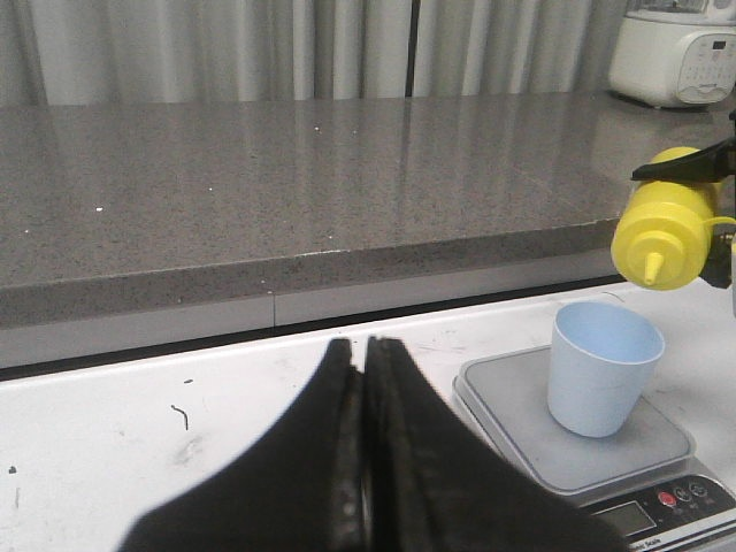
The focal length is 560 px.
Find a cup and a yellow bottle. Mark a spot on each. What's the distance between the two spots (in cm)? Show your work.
Cup: pixel (604, 339), depth ≈ 43.8 cm
Yellow bottle: pixel (660, 246), depth ≈ 39.9 cm
Difference across the image ≈ 7.5 cm
Depth difference = 43.8 − 39.9 = 3.9 cm
Distance = √(difference across the image² + depth difference²) = √(7.5² + 3.9²) = 8.5 cm
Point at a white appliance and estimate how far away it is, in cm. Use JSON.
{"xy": [673, 60], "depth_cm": 110.5}
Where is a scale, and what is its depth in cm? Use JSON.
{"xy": [639, 477], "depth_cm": 41.0}
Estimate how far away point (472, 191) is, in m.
0.725
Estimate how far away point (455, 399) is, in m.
0.518
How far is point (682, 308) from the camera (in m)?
0.672
